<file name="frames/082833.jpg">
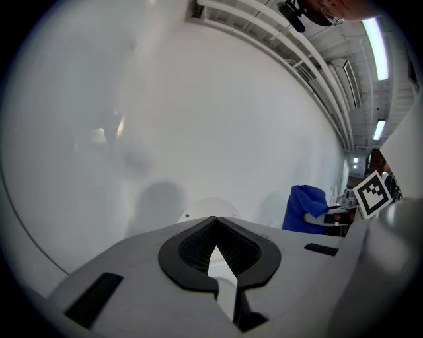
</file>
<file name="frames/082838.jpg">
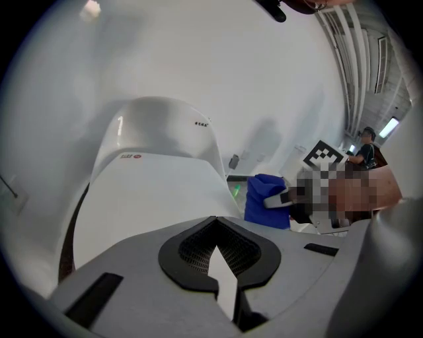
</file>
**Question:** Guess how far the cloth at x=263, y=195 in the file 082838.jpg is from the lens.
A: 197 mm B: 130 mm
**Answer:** A: 197 mm

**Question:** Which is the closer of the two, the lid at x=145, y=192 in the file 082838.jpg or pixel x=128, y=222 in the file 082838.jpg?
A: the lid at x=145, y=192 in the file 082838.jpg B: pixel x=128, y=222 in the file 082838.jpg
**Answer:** B: pixel x=128, y=222 in the file 082838.jpg

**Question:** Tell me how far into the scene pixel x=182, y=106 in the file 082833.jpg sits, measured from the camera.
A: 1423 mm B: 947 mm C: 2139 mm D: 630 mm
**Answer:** D: 630 mm

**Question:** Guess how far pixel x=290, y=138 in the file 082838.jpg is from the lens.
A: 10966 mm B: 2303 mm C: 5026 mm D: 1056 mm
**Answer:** D: 1056 mm

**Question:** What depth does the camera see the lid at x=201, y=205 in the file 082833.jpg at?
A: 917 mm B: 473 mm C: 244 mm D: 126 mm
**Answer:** B: 473 mm

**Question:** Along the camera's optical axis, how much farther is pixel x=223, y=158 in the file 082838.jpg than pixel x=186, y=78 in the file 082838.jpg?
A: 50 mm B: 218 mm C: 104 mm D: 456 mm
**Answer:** D: 456 mm

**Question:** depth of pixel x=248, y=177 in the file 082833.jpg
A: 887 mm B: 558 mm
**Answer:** A: 887 mm

